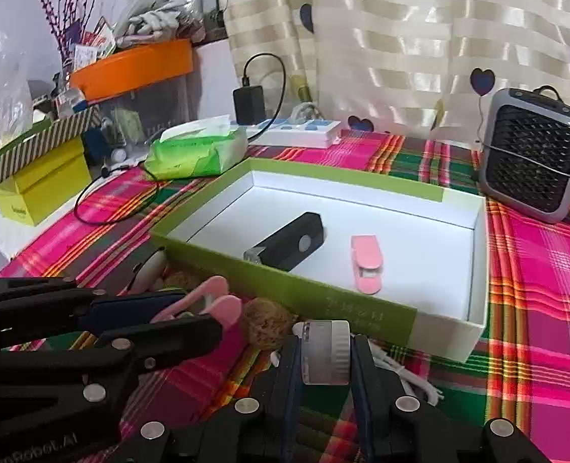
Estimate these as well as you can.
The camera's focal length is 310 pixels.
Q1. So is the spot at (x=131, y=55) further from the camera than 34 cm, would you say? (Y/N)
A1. Y

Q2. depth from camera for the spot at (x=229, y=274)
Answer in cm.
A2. about 20.3 cm

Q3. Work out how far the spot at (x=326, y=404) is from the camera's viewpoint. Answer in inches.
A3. about 5.5 in

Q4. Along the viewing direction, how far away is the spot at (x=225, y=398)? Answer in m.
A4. about 0.149 m

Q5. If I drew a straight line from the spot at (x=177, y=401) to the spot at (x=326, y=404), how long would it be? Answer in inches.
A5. about 3.3 in

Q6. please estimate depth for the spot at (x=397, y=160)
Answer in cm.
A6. about 39.5 cm

